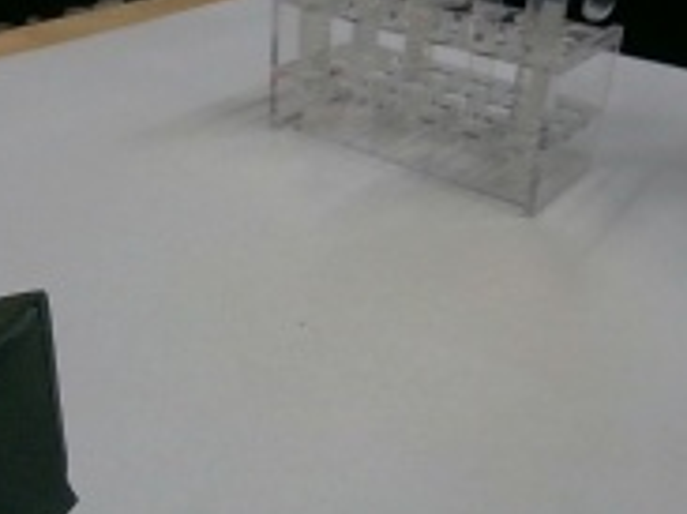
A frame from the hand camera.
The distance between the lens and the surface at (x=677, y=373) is 279 millimetres.
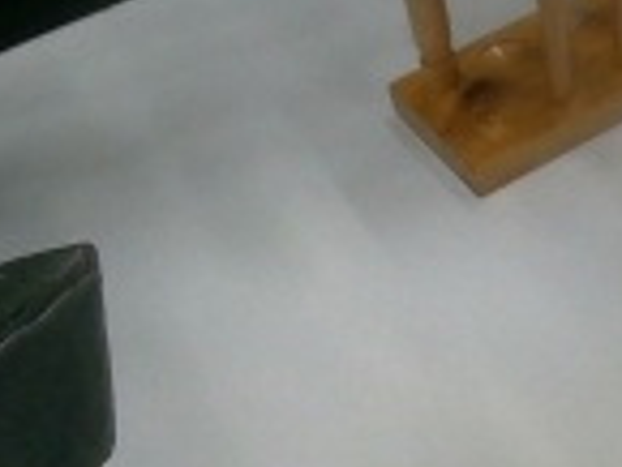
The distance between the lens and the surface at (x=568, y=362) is 270 millimetres.
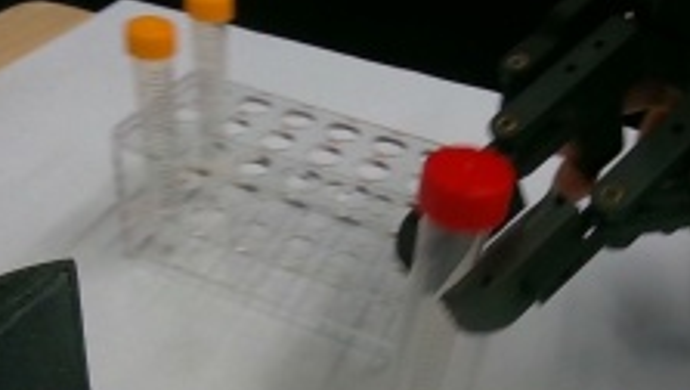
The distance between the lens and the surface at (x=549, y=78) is 194 millimetres.
